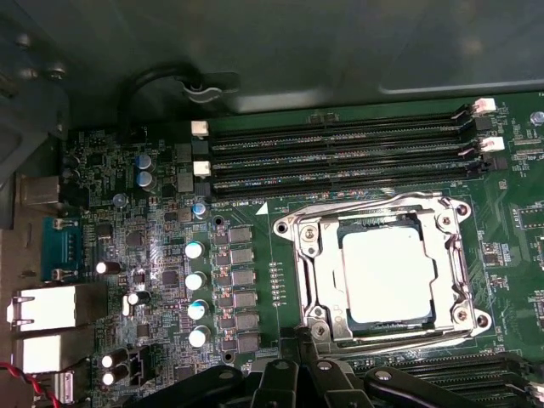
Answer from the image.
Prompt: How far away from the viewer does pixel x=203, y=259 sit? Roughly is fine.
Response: I'd estimate 17 cm.

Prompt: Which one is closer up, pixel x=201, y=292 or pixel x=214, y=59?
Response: Going with pixel x=214, y=59.

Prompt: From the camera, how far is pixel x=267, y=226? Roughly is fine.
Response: Its depth is about 17 cm.

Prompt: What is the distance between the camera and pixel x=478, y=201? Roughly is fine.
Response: Roughly 18 cm.

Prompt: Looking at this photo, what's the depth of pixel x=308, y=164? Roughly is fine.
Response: It's about 17 cm away.

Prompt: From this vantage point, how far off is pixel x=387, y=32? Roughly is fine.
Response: Somewhere near 13 cm.

